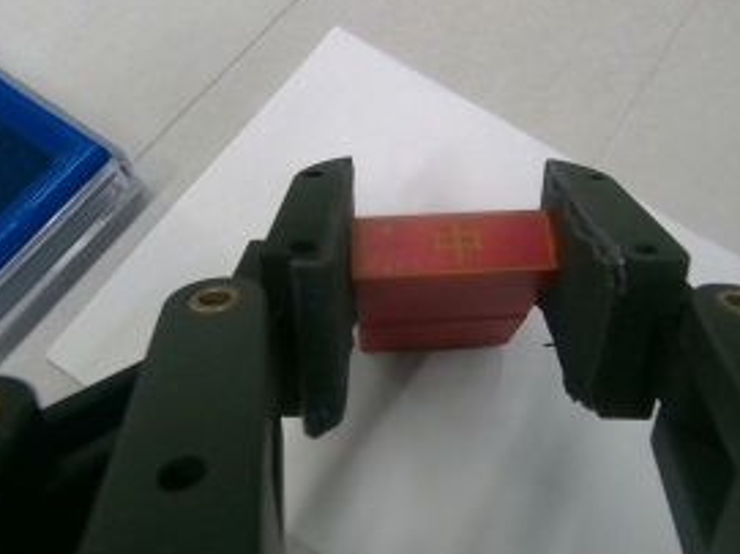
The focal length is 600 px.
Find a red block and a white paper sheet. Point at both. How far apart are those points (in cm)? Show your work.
Red block: at (451, 271), depth ≈ 9.1 cm
White paper sheet: at (473, 492), depth ≈ 12.0 cm
Gap across the image ≈ 4.6 cm
Depth gap = 12.0 - 9.1 = 2.9 cm
Total distance = √(gap across the image² + depth gap²) = √(4.6² + 2.9²) = 5.4 cm
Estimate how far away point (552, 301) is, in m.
0.099
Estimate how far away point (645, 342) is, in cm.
8.2
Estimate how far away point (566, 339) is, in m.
0.095
